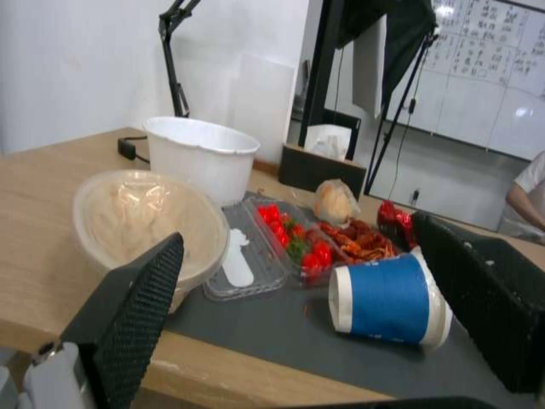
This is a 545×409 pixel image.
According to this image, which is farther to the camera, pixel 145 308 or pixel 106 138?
pixel 106 138

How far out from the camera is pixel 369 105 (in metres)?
1.299

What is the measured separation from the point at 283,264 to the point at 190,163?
206mm

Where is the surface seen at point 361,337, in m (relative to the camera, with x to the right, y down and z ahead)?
(0.098, 0.105, 0.311)

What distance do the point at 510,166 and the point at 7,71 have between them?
12.248ft

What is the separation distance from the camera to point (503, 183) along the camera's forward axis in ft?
9.249

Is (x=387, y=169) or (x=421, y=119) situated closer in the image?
(x=421, y=119)

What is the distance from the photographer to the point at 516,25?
2246mm

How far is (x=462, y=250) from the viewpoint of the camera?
0.283 feet

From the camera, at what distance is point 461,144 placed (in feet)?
9.083

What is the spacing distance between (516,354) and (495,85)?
3.037m

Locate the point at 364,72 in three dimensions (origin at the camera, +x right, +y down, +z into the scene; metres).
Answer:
(0.443, -0.513, 1.357)

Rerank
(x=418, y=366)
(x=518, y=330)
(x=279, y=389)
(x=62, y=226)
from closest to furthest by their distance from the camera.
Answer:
(x=518, y=330)
(x=279, y=389)
(x=418, y=366)
(x=62, y=226)

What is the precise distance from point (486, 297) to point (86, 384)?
0.106 m

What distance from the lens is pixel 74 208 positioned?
0.245 m

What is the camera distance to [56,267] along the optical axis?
0.289 metres

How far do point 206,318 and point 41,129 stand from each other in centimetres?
90.6

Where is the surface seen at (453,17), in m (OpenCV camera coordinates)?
(1.466, -1.193, 2.236)

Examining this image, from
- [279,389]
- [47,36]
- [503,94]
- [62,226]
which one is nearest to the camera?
[279,389]

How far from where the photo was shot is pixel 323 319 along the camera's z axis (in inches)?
12.62

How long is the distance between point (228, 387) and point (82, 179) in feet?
1.361

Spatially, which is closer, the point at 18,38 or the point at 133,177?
the point at 133,177

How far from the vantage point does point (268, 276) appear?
343 mm
